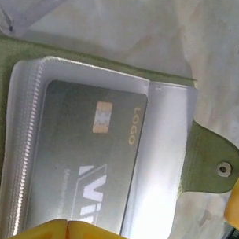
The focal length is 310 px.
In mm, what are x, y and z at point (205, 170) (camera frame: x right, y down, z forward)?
(51, 30, 196)

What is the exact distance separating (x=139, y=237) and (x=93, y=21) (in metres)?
0.107

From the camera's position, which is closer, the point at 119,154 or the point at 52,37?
the point at 52,37

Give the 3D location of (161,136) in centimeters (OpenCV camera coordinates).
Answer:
(2.0, 0.8, 16.0)

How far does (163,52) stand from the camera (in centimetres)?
16.7

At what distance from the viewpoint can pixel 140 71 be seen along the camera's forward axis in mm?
148

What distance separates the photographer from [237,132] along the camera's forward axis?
32.5 cm

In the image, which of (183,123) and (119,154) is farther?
(183,123)

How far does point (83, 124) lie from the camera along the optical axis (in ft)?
0.339

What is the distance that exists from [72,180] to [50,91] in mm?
33

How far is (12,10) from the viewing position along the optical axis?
8.0 centimetres

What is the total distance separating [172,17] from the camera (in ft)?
0.552

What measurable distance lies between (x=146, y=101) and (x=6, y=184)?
0.075 meters

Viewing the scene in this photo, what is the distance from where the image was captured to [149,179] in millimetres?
157

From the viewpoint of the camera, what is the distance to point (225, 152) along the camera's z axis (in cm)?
19.0

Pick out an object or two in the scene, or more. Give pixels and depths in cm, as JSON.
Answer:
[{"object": "translucent sleeves", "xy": [169, 167], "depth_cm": 17.6}]

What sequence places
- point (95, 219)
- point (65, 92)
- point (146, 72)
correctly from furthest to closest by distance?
point (146, 72)
point (95, 219)
point (65, 92)

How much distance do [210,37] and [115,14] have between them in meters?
0.109
